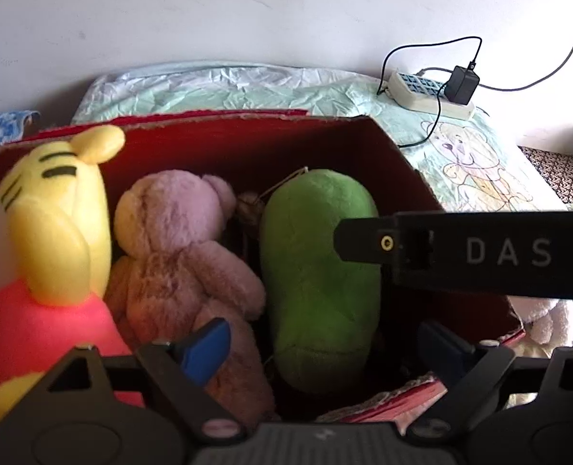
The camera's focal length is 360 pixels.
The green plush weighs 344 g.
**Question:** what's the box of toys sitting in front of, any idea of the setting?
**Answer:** indoors, by a plain pale wall

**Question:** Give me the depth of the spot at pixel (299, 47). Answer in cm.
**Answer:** 55.3 cm

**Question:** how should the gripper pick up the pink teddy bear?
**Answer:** gentle squeeze around the torso

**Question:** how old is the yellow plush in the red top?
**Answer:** Can't tell its age from the photo.

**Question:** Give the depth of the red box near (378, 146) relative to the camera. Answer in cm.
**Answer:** 24.1 cm

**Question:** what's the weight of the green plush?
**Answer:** 344 g

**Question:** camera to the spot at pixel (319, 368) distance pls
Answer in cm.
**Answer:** 16.4 cm

